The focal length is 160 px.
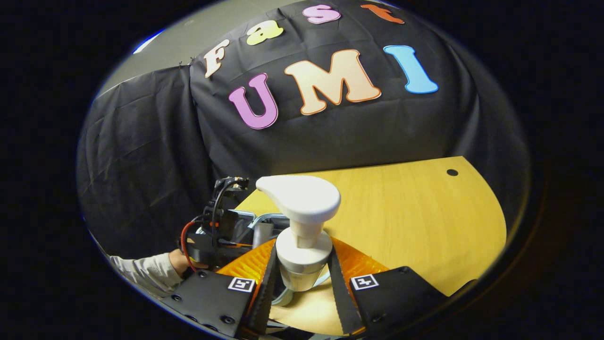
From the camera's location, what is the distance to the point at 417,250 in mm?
251

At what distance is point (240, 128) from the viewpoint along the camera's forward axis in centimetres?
79.2

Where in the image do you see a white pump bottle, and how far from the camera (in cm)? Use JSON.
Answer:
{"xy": [302, 202], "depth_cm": 7.7}

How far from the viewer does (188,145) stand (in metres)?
0.74

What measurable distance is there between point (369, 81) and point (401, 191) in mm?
536

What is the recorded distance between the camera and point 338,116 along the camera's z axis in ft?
2.05

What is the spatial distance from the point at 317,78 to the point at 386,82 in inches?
12.43

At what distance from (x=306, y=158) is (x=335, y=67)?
54.3cm

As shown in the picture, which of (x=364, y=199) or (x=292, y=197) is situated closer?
(x=292, y=197)

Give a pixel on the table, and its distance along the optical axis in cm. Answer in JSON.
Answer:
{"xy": [401, 213], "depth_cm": 38.7}

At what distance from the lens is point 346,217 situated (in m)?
0.46

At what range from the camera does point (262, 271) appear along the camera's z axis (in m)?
0.08

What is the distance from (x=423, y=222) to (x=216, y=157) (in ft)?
3.85

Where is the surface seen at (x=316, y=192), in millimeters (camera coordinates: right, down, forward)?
(8, 12, 83)

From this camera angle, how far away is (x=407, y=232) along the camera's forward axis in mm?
317

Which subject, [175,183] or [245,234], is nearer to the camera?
[245,234]

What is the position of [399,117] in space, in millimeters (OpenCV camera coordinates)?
(435, -283, 529)

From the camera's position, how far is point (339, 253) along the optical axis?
0.10 m

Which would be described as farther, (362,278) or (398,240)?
(398,240)
